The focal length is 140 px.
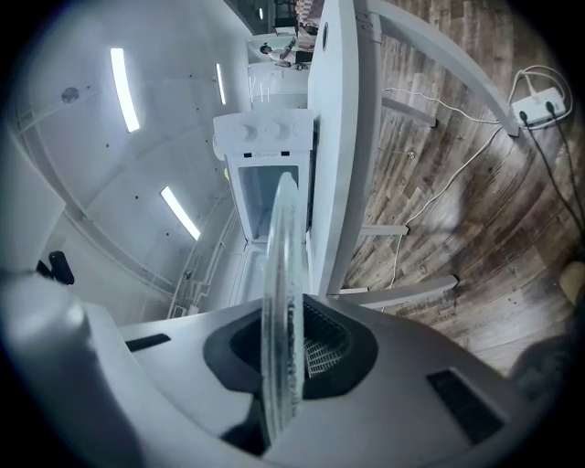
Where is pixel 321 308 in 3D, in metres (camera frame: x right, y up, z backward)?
(0.018, -0.050, -0.082)

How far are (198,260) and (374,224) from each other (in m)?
3.789

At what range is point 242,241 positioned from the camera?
12.859 ft

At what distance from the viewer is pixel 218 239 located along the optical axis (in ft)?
11.733

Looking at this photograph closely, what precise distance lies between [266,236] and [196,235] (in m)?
2.740

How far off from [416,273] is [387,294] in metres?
0.550

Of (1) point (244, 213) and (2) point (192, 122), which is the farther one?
(2) point (192, 122)

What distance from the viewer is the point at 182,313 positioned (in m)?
2.088

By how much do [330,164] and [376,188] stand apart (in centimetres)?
128.1

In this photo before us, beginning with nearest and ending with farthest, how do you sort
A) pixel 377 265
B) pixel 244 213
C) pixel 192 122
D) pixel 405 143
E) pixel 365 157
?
pixel 365 157
pixel 244 213
pixel 405 143
pixel 377 265
pixel 192 122

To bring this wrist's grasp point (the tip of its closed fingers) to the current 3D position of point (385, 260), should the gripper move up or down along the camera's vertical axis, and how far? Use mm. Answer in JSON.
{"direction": "down", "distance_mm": 215}

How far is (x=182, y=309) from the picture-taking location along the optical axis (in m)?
2.101

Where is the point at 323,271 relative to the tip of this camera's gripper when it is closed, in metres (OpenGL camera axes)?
(0.068, -0.032, -0.176)

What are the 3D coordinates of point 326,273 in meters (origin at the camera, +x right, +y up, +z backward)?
(0.071, -0.093, -0.288)

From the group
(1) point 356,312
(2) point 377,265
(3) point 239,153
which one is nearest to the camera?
(1) point 356,312

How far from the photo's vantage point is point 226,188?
4632 millimetres

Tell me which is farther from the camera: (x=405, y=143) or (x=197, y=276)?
(x=197, y=276)

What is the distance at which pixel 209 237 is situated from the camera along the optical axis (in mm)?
3582

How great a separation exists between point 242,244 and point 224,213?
4.046 ft

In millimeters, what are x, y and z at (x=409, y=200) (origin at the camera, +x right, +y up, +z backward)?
(804, 210, -783)

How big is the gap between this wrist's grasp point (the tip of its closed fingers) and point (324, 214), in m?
0.196

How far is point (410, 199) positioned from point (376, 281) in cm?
83.6

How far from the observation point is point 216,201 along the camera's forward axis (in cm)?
432.5

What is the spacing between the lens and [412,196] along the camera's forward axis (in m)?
0.754

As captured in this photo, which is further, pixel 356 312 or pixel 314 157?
pixel 314 157

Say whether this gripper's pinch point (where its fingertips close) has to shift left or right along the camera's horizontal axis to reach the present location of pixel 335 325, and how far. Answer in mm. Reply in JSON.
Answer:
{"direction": "right", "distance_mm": 30}

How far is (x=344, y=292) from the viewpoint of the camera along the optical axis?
4.417 ft
